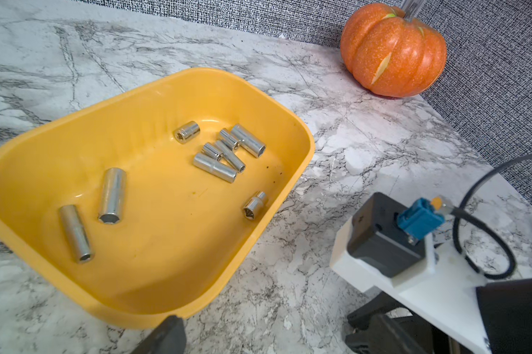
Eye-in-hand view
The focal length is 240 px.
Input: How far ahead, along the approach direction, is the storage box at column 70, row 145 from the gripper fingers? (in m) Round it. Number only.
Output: 0.11
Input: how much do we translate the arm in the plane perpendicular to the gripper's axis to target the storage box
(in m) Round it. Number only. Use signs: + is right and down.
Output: -0.15, -0.03
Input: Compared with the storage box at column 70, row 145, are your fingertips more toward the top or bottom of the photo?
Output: bottom
